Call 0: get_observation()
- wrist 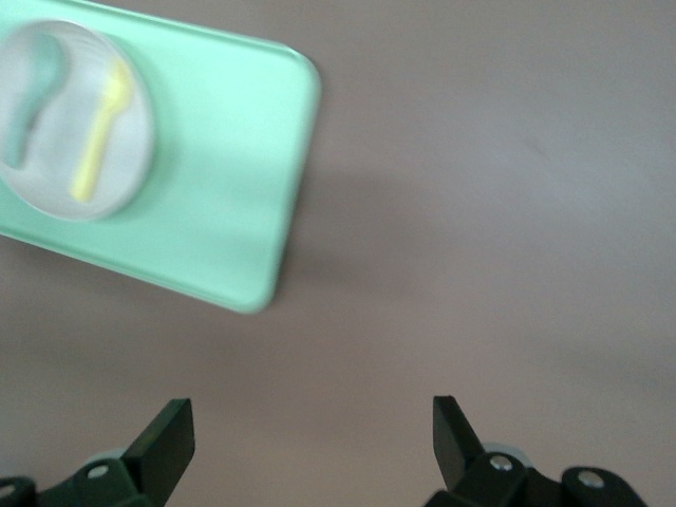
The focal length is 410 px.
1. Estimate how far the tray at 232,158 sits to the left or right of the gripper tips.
0.097 m left
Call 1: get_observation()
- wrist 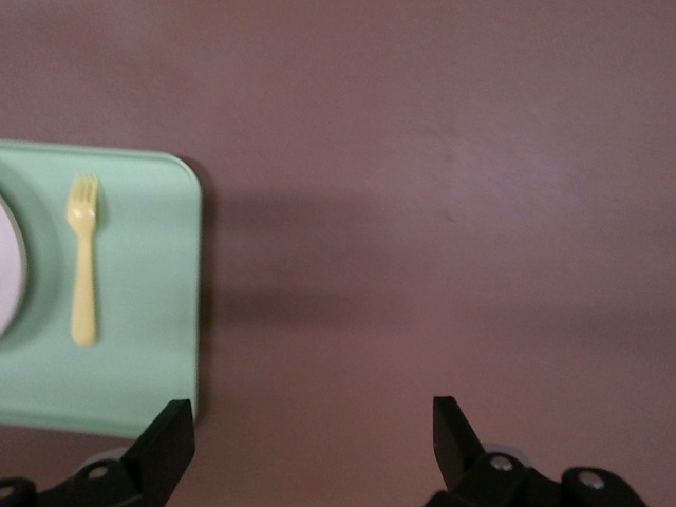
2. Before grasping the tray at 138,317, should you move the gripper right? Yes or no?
no
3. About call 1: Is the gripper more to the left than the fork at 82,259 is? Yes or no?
no
